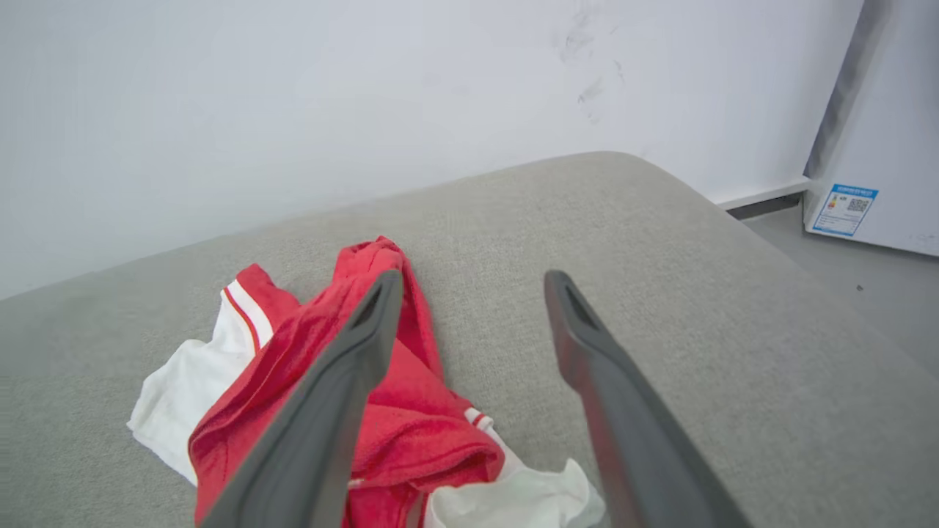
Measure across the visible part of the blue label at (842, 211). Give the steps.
Real size ≈ 11.0 cm
Edge pixels: (830, 235), (857, 186)
Size in the image = √((857 − 830)² + (235 − 186)²) = 56 px
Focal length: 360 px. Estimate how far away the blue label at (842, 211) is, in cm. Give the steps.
Distance = focal length × real size ÷ size in the image = 360 × 11.0 ÷ 56 = 70.7 cm
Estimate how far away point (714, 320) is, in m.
0.24
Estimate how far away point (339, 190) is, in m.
0.64
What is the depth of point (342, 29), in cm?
50.7
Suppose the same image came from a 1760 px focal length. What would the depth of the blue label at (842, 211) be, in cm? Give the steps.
Distance = focal length × real size ÷ size in the image = 1760 × 11.0 ÷ 56 = 345.7 cm
